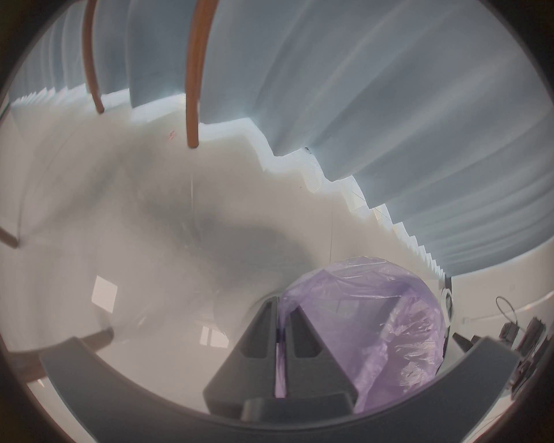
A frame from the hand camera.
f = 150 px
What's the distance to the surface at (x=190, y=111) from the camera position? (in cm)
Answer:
21.6 centimetres.
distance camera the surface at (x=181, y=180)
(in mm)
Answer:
271 millimetres.
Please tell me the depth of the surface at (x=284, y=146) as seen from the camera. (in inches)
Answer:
13.2 inches.
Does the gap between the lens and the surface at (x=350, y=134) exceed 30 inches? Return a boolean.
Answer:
False
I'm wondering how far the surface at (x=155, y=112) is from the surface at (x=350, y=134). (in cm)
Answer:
50.7 centimetres.
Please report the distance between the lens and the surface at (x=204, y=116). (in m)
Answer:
0.279 metres.
